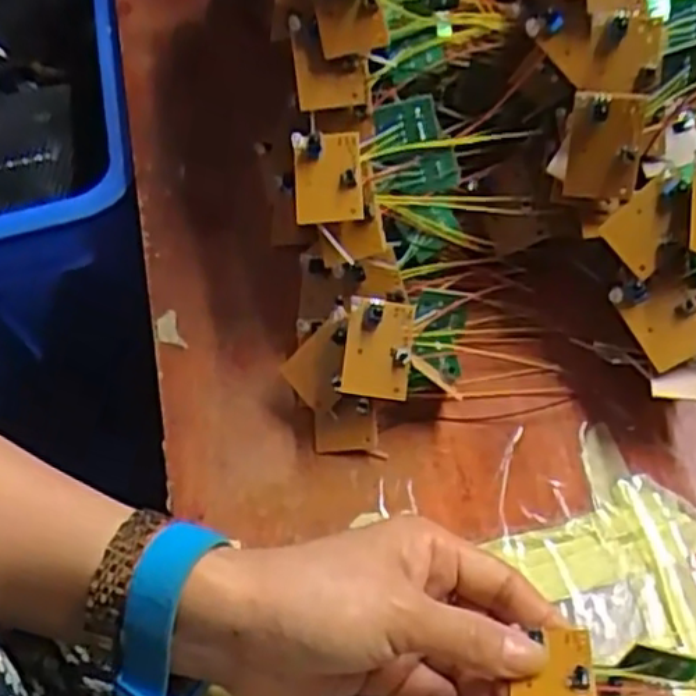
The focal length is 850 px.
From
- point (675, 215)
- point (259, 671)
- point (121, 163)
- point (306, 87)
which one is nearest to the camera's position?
point (259, 671)

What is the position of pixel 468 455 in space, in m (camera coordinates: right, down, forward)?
(0.057, 0.051, 0.400)

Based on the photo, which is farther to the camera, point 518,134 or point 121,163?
point 121,163

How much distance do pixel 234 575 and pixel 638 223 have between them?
0.238 metres

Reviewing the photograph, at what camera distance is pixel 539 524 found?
0.381m

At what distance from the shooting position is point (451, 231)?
17.42 inches

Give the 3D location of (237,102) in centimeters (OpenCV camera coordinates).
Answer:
(-8.0, -17.7, 61.7)

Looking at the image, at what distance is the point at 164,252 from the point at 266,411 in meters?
0.130

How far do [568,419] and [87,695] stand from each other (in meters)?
0.250

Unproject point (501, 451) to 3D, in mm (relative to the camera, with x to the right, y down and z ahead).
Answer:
(73, 49, 400)

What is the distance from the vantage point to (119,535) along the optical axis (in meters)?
0.318

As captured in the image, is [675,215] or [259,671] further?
[675,215]

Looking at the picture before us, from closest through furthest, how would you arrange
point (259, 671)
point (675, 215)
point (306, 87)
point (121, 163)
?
point (259, 671), point (675, 215), point (306, 87), point (121, 163)

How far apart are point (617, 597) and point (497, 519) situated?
0.061 metres

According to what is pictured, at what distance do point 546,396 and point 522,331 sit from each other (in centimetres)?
3.8

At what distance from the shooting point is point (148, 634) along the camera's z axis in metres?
0.310

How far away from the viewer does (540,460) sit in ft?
1.311

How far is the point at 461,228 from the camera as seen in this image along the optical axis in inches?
17.41

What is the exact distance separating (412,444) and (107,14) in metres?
0.452

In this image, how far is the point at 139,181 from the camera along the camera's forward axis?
541 millimetres

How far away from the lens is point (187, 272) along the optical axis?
490mm

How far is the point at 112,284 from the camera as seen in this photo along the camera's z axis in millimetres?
602

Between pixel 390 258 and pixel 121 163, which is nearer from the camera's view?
pixel 390 258
